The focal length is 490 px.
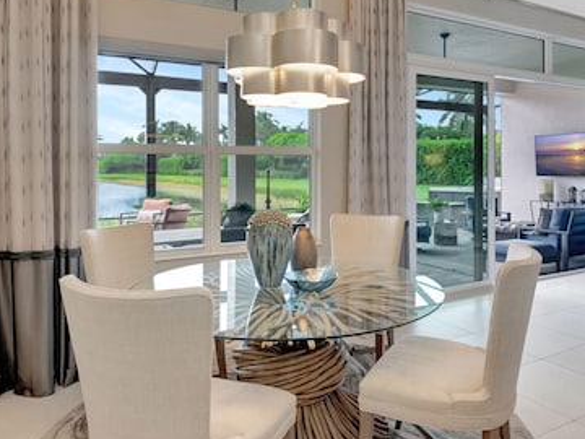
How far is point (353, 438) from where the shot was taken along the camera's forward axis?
2.19 m

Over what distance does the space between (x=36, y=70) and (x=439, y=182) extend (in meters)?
3.47

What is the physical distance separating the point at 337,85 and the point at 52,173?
70.7 inches

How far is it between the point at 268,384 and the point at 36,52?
2270 mm

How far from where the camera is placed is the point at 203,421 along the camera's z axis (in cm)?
143

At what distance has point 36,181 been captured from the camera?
9.57 feet

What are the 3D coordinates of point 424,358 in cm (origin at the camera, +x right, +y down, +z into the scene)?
(55, 57, 204)

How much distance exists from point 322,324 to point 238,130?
224 cm

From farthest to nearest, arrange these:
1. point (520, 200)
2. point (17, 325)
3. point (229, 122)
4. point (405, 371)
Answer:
point (520, 200) → point (229, 122) → point (17, 325) → point (405, 371)

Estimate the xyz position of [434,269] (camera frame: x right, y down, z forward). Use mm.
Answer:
(1416, 482, 4803)

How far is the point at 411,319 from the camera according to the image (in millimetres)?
1884

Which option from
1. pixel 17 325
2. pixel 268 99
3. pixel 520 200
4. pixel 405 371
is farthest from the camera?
pixel 520 200

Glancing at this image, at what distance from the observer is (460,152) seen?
4.79 metres

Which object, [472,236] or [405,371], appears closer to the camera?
[405,371]

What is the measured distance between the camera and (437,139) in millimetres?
4678

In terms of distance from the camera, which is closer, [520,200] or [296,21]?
[296,21]

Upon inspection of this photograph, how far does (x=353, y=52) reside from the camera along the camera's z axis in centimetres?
229

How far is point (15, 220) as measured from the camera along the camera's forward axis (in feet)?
9.48

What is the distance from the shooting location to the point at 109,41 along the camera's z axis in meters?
3.22

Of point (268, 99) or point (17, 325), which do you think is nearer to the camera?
point (268, 99)

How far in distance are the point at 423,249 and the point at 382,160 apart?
3.58 feet

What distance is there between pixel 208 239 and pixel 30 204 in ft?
3.92

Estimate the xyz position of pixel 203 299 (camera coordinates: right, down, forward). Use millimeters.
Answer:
(-228, 209, 1330)
